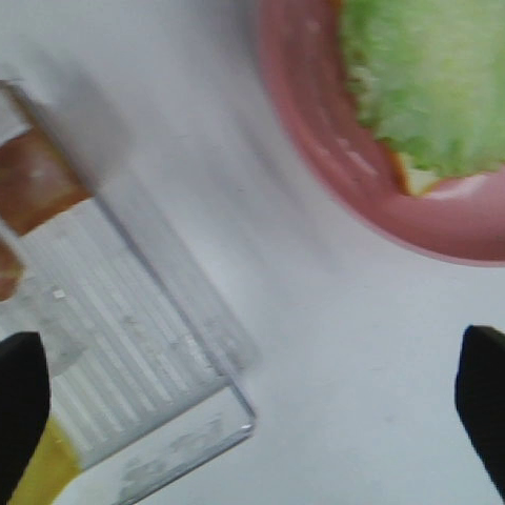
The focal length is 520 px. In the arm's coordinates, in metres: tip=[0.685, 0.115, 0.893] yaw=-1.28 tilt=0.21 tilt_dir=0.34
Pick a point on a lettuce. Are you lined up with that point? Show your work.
Lettuce: at (465, 85)
Going straight down, the gripper lands at: (249, 243)
Offset right in the image ≈ 0.098 m
Offset up in the image ≈ 0.081 m
Image right, in the arm's axes = (cos(yaw), sin(yaw)) = (cos(-1.28), sin(-1.28)) = (0.287, -0.958)
Image up, in the arm's axes = (-sin(yaw), cos(yaw)) = (0.958, 0.287)
Move = offset right * image right + offset up * image up = 0.098 * (0.287, -0.958) + 0.081 * (0.958, 0.287) = (0.106, -0.071) m
New position = tip + move = (0.685, 0.115) + (0.106, -0.071) = (0.791, 0.044) m
Distance to move = sqrt(0.106^2 + (-0.071)^2) = 0.128 m
Lined up (within 0.02 m)? 0.128 >= 0.02, so no
